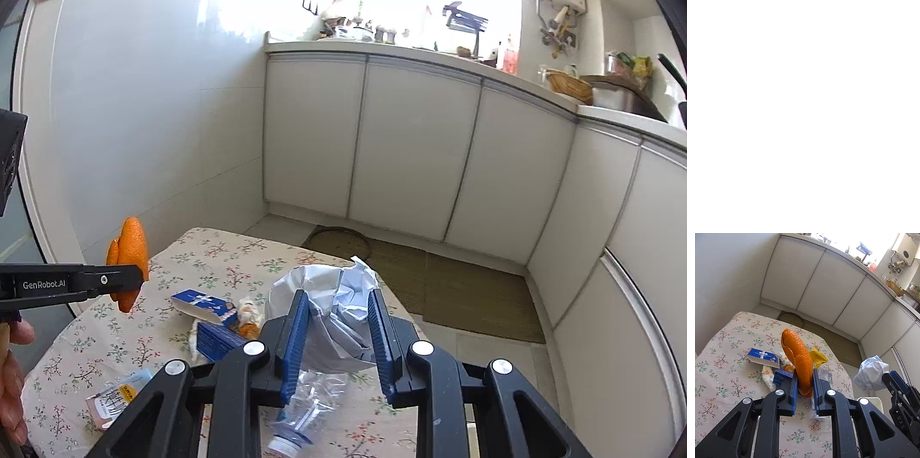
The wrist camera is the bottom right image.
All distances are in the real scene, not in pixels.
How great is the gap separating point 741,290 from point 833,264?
717mm

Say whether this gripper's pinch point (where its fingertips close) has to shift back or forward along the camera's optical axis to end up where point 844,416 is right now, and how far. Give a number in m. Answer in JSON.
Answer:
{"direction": "back", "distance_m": 0.080}

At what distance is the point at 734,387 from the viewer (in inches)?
9.23

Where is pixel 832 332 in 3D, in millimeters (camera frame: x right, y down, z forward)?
(278, -143, 1160)

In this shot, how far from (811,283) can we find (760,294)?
1.664 feet

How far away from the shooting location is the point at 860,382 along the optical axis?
177 millimetres

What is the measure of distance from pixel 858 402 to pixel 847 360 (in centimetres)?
96.4

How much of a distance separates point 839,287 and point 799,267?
0.38 metres

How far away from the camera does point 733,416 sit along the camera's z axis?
0.142 ft

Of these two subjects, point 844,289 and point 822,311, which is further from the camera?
point 822,311

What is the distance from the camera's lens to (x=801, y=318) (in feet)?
3.58

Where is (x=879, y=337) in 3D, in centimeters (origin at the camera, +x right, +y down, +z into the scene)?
(70.3, -7.8, 87.8)

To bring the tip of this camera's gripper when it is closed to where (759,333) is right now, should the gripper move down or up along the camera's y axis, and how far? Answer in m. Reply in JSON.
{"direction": "up", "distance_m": 0.082}

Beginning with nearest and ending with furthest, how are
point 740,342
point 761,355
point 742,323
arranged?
point 761,355, point 740,342, point 742,323

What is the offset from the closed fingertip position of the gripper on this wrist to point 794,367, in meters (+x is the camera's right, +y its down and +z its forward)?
(-0.043, 0.038, 0.227)

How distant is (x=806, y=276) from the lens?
2.513 feet

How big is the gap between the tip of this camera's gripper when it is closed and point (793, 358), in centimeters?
3.4

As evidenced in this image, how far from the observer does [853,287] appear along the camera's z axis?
30.57 inches

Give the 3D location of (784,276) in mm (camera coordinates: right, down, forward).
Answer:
(-200, -603, 771)

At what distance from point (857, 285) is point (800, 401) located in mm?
957

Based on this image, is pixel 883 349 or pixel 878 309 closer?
pixel 883 349

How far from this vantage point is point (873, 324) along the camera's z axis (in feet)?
3.25

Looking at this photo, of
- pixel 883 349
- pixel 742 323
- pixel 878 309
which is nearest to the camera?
pixel 742 323

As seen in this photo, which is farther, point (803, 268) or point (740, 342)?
point (803, 268)

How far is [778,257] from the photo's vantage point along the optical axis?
642 mm

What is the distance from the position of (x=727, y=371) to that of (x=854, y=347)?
1.19 metres

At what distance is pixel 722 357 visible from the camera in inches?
10.60
